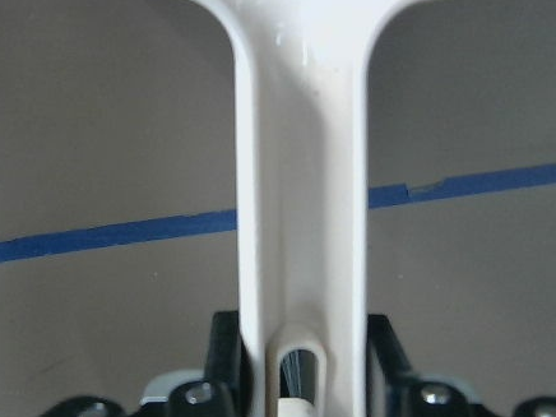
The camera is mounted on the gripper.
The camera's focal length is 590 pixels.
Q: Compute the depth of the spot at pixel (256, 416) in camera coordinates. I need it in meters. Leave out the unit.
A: 0.142
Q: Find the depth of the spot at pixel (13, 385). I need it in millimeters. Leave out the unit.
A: 248
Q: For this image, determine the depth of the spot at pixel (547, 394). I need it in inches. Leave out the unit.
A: 12.0
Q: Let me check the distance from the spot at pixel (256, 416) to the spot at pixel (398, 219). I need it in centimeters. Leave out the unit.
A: 13.3
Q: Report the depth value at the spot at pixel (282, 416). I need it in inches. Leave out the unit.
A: 6.2
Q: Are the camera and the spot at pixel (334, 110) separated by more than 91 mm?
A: Yes
